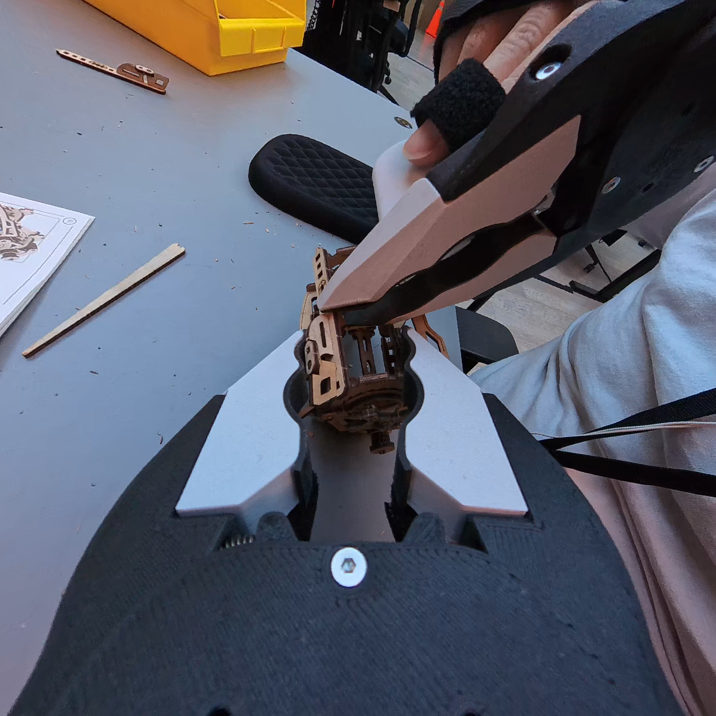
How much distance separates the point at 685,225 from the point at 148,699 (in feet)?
1.139

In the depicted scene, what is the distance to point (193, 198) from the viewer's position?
236mm

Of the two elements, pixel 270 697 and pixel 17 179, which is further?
pixel 17 179

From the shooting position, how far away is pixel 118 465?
132 mm

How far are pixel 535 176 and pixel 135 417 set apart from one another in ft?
0.624

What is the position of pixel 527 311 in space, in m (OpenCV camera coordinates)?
(1.012, -0.277, 1.794)

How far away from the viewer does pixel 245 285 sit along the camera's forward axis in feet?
0.685

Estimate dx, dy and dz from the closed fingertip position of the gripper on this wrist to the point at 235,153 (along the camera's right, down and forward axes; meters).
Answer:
(-0.117, -0.182, 0.136)

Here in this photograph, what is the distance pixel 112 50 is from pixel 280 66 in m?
0.235

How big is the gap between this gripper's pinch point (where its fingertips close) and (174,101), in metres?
0.334

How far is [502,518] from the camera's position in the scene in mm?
62

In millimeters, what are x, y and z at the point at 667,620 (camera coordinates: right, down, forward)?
(176, 149, 171)

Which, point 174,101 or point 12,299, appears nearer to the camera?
point 12,299

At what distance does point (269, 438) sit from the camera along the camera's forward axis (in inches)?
3.10

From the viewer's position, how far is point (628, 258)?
107.91 inches

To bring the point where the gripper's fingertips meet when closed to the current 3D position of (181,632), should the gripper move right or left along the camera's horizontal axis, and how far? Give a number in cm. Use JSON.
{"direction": "left", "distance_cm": 2.5}

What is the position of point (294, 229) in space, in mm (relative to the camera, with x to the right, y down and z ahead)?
(-55, -111, 260)

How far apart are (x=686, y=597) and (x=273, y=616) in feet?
0.790

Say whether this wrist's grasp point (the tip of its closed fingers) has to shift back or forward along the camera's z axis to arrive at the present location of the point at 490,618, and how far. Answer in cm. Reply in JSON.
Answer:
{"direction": "back", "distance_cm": 10.8}

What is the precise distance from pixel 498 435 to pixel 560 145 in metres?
0.087

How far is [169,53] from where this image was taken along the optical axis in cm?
34.7

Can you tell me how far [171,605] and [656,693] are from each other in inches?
2.75

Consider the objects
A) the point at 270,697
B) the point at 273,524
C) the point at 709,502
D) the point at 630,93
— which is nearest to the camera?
the point at 270,697

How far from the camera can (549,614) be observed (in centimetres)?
4.5

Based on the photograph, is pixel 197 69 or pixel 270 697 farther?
pixel 197 69

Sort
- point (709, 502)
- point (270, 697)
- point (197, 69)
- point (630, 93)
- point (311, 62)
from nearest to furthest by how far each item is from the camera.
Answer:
point (270, 697) < point (630, 93) < point (709, 502) < point (197, 69) < point (311, 62)

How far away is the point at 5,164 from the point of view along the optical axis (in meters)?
0.191
